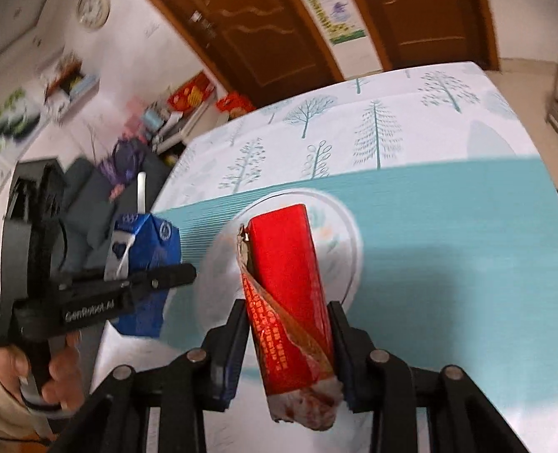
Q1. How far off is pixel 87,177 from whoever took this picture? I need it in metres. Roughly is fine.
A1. approximately 1.67 m

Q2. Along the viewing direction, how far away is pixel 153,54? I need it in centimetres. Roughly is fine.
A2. approximately 161 cm

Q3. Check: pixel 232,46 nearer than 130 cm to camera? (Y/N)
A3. N

